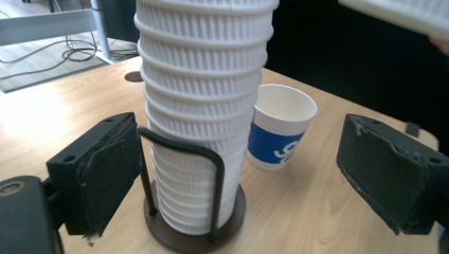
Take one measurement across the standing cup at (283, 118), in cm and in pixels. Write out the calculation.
True size ~ 10.8 cm
Edge pixels: (271, 169), (291, 87)
Size in the image = sqrt((291 - 271)**2 + (169 - 87)**2) = 84 px
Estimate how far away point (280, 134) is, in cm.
25.5
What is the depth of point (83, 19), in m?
1.541
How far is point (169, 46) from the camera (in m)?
0.108
